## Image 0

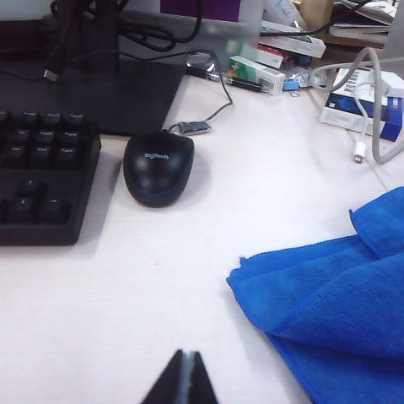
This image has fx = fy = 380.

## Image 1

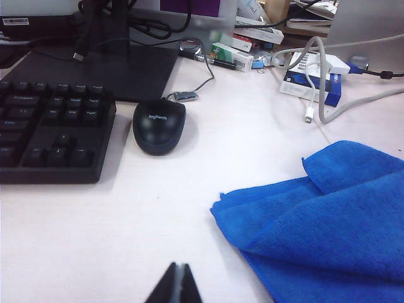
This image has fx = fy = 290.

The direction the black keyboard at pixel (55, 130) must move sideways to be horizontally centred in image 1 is right.
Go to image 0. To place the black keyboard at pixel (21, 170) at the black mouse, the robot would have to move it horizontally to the right in the image.
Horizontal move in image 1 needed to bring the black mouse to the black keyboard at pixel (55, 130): left.
